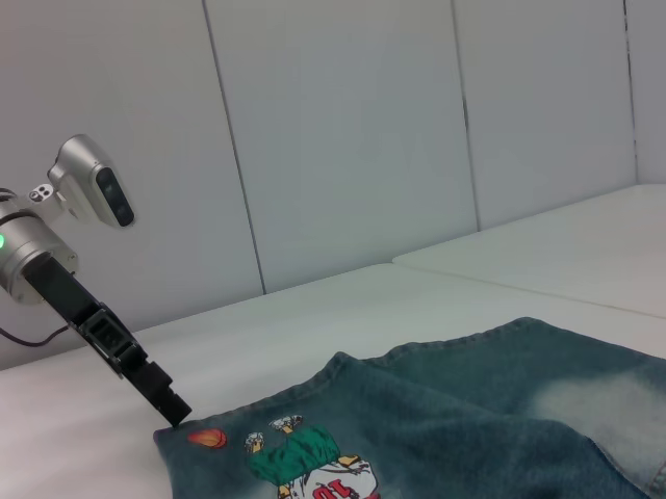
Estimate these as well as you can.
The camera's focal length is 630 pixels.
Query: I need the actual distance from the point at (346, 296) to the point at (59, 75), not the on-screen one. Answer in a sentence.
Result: A string stretched from the point at (346, 296) to the point at (59, 75) would measure 45.1 centimeters.
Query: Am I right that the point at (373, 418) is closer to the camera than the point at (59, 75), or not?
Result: Yes
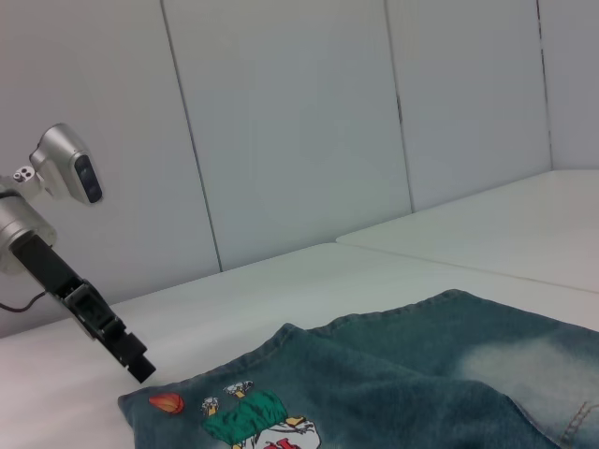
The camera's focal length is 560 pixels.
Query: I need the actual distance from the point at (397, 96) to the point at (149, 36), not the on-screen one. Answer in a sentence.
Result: A string stretched from the point at (397, 96) to the point at (149, 36) would measure 44.8 centimeters.
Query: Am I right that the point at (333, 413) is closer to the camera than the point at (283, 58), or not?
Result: Yes
